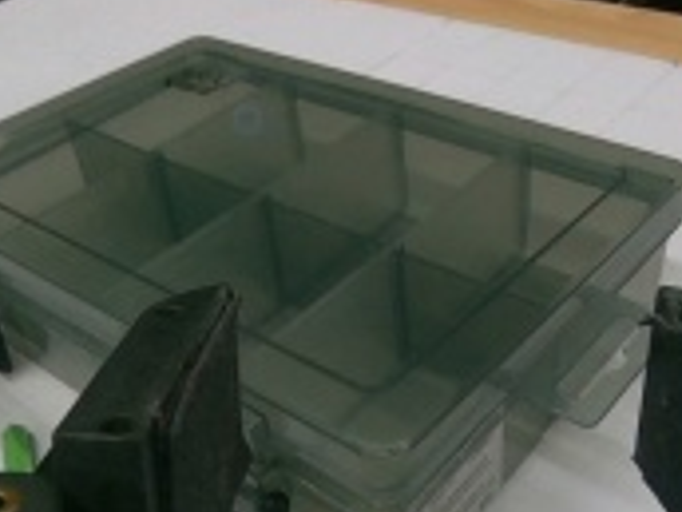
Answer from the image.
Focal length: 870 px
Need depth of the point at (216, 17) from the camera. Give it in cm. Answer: 48.9 centimeters
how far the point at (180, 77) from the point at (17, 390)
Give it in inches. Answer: 5.0 inches
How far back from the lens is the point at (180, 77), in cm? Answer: 31.8 centimeters
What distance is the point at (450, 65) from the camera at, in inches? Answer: 16.1 inches
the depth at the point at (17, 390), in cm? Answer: 25.3 centimeters
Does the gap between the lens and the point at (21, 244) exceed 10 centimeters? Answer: Yes
